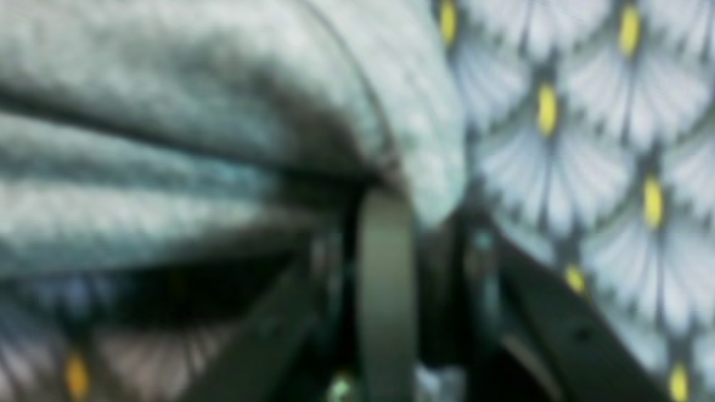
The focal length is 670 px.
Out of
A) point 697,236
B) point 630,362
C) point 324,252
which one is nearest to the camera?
point 630,362

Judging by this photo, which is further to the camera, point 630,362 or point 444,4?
point 444,4

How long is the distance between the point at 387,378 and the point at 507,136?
0.065 metres

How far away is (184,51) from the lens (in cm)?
11.6

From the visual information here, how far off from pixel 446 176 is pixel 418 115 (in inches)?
0.42

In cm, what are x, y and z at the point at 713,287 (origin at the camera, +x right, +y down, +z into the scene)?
(7.2, 1.7, 12.6)

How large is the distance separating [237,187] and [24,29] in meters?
0.043

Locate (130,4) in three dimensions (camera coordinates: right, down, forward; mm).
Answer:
(-37, -32, 120)

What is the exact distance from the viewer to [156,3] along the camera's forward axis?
0.391ft

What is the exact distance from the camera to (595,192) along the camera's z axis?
0.134 metres

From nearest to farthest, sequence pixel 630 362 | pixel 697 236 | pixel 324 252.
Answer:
pixel 630 362, pixel 324 252, pixel 697 236

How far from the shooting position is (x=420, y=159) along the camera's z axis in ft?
0.353

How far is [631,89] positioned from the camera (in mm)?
139

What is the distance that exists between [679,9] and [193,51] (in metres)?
0.101

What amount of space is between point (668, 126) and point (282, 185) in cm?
8.1

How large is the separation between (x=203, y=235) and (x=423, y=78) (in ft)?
0.152

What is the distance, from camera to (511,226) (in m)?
0.133

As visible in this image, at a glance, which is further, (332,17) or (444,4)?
(444,4)

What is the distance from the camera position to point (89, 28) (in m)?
0.120

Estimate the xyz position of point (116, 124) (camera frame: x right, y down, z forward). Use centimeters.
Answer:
(-4.0, -1.2, 12.1)

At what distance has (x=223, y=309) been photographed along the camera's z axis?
0.130 meters

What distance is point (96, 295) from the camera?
0.439 feet
